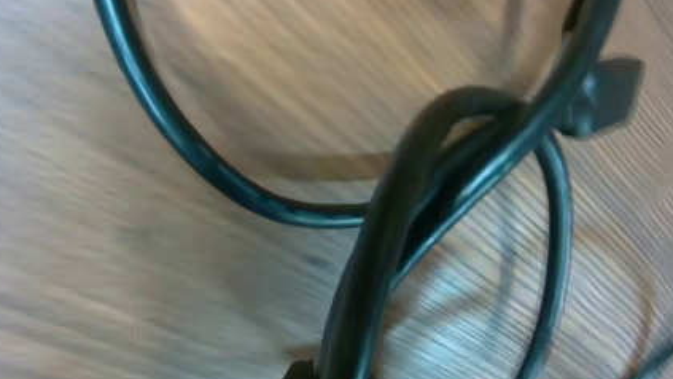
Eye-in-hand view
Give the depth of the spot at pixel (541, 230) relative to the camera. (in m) 0.169m
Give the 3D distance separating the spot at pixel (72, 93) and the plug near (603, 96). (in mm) 141mm
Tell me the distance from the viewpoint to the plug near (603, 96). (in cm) 15.3cm
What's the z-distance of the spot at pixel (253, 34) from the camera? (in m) 0.116m
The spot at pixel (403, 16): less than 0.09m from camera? No
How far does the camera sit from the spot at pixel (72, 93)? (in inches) 4.1in
